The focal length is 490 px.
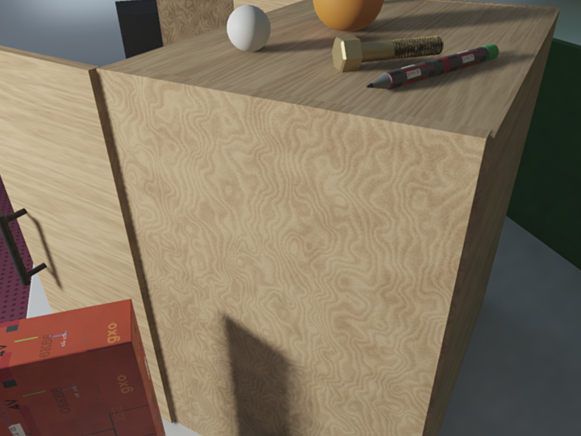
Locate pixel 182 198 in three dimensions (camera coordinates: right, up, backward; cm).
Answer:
(-9.8, 1.7, -44.5)

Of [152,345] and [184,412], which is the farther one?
[184,412]

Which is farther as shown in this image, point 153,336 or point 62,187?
point 153,336

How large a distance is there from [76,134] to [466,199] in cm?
35.9

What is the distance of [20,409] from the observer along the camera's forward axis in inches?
16.68

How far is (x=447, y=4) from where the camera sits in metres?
0.65

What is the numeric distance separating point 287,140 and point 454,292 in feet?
0.54

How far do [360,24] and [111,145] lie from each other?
27.4 centimetres

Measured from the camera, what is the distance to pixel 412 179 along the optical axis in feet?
1.05

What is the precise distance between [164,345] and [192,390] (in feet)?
0.23

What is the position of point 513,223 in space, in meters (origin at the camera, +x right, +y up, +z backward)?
(0.490, -0.012, -1.081)

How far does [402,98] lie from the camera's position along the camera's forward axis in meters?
0.35

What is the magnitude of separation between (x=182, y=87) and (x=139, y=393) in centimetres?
27.6

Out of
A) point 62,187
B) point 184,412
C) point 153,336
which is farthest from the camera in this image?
point 184,412

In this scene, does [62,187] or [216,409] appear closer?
[62,187]

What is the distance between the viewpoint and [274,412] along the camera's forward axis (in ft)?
1.79

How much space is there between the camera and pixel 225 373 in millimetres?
556

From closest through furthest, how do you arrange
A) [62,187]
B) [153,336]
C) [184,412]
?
[62,187] < [153,336] < [184,412]

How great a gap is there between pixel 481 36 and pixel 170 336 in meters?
0.47

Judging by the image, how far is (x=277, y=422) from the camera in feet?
1.81

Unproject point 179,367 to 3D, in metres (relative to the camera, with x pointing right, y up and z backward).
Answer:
(-0.135, -0.183, -0.602)

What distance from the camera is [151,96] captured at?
0.40m

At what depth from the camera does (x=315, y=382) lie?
480mm
